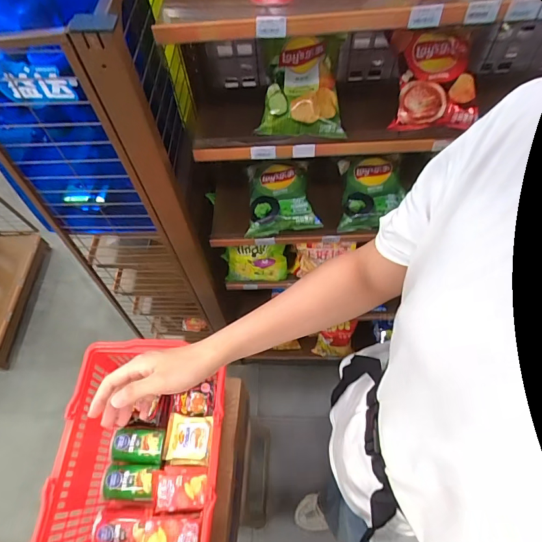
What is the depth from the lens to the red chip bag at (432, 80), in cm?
74.3
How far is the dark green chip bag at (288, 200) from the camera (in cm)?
88.6
